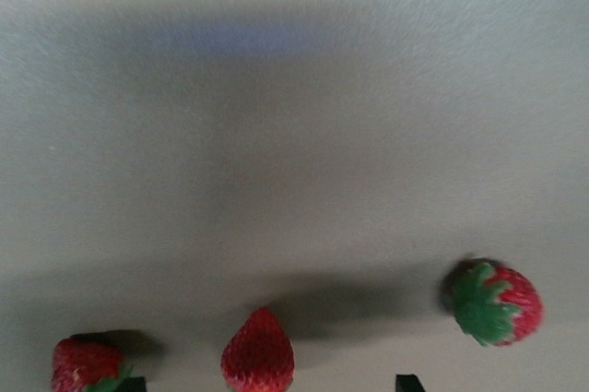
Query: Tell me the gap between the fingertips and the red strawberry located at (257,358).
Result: Around 0.014 meters to the red strawberry located at (257,358).
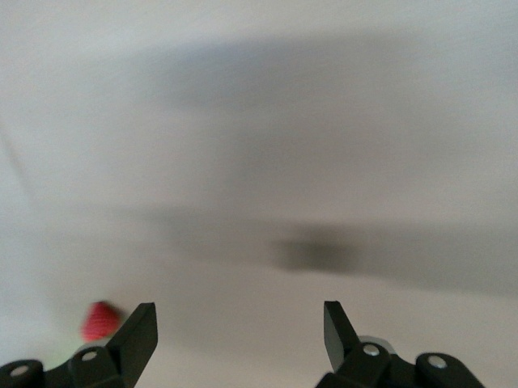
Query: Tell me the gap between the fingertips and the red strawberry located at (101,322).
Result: Around 0.192 meters to the red strawberry located at (101,322).
